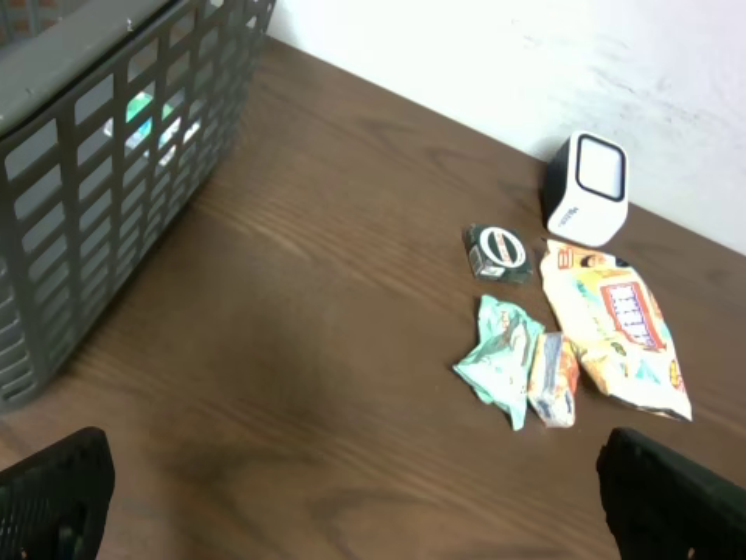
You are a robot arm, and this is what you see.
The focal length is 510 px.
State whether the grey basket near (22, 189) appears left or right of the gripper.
Left.

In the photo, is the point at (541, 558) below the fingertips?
Yes.

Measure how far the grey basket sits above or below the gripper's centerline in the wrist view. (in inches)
Up: 1.0 inches.

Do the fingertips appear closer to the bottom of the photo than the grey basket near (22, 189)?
Yes.

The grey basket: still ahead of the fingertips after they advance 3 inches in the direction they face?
Yes.

